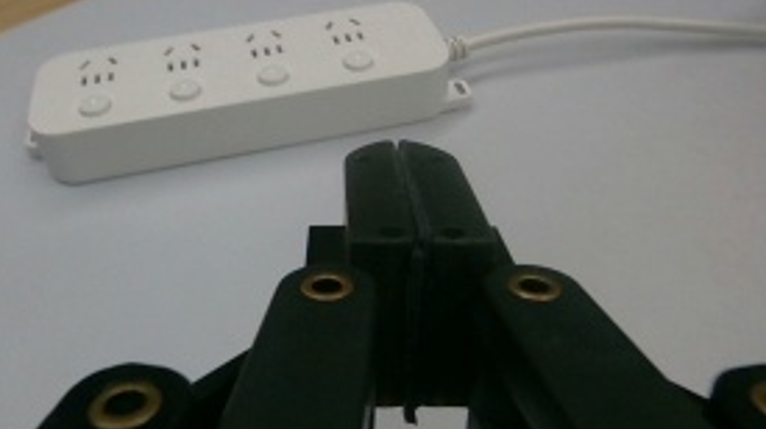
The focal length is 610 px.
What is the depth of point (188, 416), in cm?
6.3
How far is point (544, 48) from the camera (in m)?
0.355
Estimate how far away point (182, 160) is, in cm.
29.9
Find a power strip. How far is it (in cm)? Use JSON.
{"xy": [176, 101], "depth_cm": 28.4}
